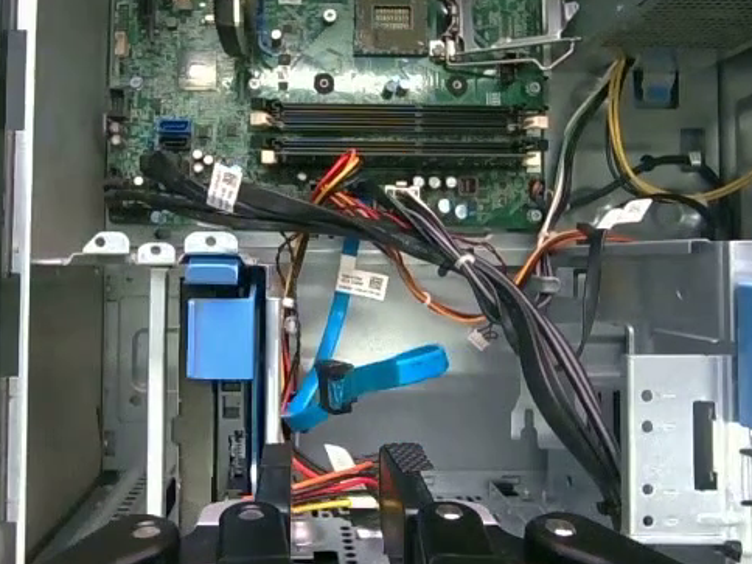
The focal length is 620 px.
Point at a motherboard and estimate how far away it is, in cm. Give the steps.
Pixel: (319, 6)
Edges: (112, 28), (548, 46)
Size in the image = √((548 - 112)² + (46 - 28)²) = 436 px
True size ≈ 24.0 cm
Depth = focal length · true size / size in the image = 620 · 24.0 / 436 = 34.1 cm
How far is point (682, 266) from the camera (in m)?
0.22
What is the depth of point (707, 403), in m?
0.20
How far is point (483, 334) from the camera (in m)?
0.35
